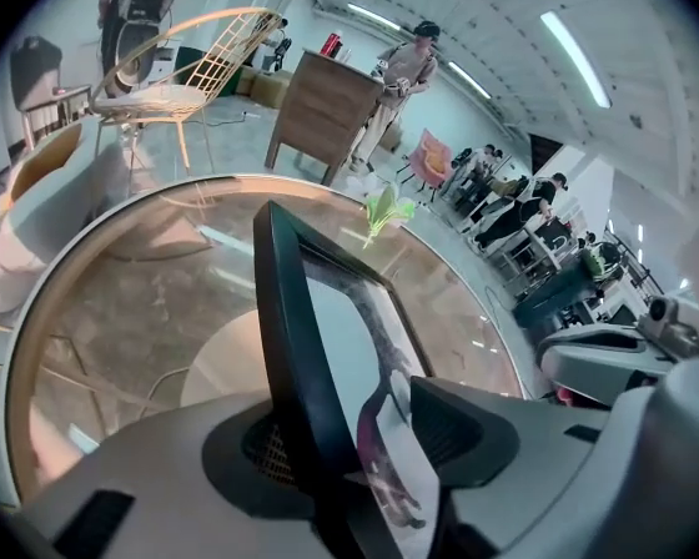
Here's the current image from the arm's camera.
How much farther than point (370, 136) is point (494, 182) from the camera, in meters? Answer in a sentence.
The camera's distance to point (494, 182) is greater than its distance to point (370, 136) by 1.34 metres.
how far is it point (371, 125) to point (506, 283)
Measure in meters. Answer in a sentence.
The straight-line distance between point (371, 125) and point (506, 283) is 2.70 metres.
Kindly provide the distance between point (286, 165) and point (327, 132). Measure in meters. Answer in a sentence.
Point (286, 165) and point (327, 132) are 0.46 metres apart.
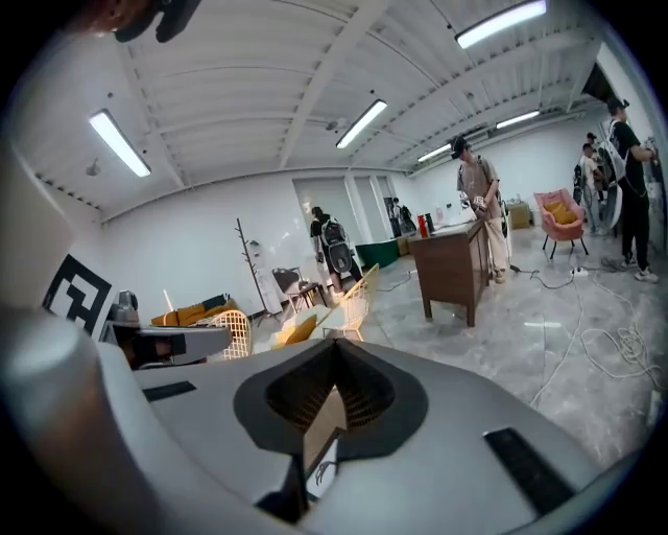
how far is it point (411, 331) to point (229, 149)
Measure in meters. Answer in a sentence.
The straight-line distance between point (411, 331) and point (229, 149) is 3.57 metres.
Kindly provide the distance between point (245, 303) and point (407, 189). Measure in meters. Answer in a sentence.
Point (245, 303) and point (407, 189) are 5.55 metres apart.
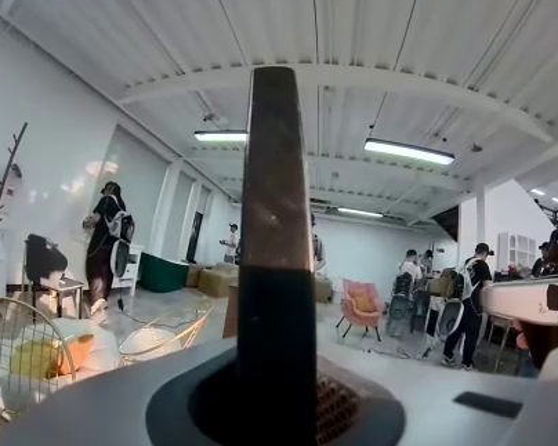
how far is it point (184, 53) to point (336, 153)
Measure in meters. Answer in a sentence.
The straight-line distance between point (184, 53) and point (336, 153) is 2.72 metres.
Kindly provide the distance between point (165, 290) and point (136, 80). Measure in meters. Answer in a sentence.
Point (165, 290) and point (136, 80) are 3.40 metres apart.
